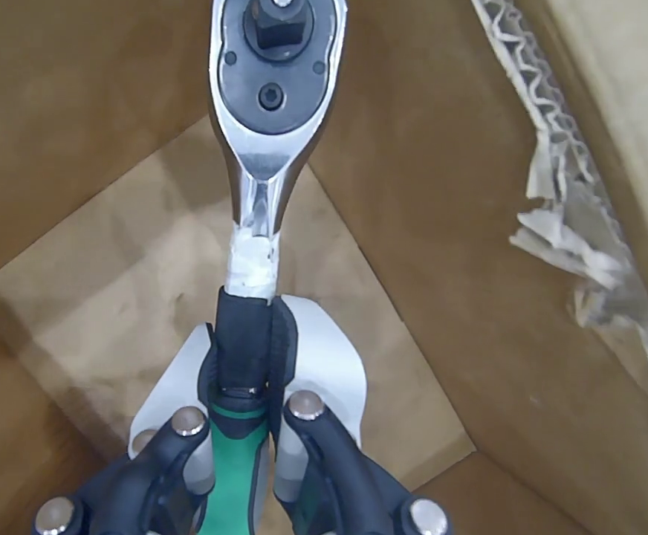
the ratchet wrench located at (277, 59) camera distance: 8.5 centimetres
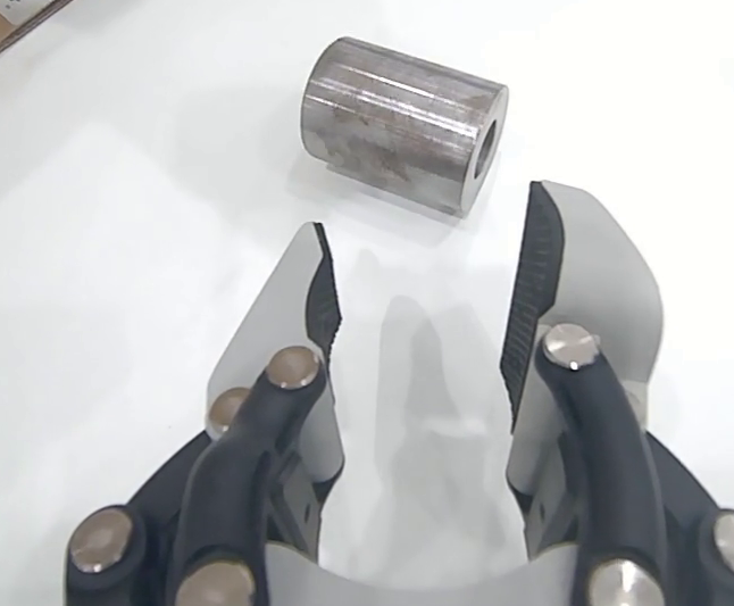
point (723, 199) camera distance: 14.8 centimetres
